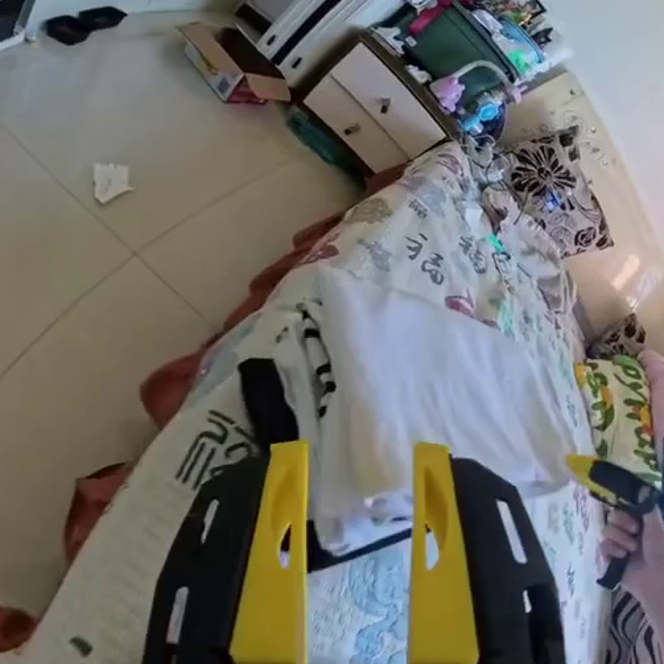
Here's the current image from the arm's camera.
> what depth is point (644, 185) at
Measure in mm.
1551 mm
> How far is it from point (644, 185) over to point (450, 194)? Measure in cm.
146.7 cm
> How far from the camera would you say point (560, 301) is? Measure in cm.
144.0 cm
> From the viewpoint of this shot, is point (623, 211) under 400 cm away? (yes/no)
Yes
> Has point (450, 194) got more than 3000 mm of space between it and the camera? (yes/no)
No
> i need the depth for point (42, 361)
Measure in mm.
600 mm
